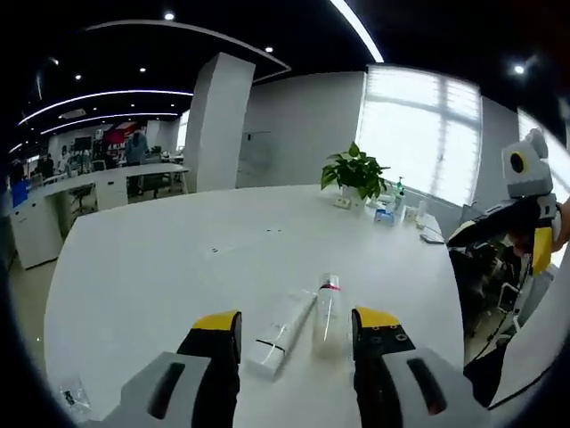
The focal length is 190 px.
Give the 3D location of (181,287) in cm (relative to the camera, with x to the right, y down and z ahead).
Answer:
(-20.5, 11.2, 28.7)

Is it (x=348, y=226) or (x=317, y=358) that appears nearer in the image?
(x=317, y=358)

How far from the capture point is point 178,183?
2813 millimetres

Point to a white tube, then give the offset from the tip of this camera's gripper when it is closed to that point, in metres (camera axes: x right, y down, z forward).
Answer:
(280, 330), offset (-0.015, 0.094, 0.108)

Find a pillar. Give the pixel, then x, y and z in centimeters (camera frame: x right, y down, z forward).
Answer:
(218, 120), at (-102.5, -143.7, 214.0)

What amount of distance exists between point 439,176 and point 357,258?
2.11 meters

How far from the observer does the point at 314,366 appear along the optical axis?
19.5cm

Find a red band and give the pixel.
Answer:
[329,286]

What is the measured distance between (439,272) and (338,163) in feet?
2.64

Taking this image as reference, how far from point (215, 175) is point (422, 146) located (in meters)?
2.81

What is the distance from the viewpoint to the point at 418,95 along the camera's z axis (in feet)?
5.20

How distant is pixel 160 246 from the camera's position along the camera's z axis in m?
0.39

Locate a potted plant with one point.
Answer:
[356,169]

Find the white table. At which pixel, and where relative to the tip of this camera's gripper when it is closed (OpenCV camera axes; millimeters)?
[179,259], offset (-255, 24, 240)

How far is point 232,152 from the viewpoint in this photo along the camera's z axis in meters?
2.54

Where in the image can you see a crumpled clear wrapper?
(71, 392)

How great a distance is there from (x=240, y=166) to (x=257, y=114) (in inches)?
42.54

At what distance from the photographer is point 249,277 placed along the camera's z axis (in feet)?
1.17

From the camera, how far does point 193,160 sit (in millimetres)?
2266

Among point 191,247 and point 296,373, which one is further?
point 191,247

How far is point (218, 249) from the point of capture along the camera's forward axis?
1.433ft

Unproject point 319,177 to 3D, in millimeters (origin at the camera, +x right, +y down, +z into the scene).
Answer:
(376, -702, 2677)

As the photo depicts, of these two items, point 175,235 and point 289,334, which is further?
point 175,235
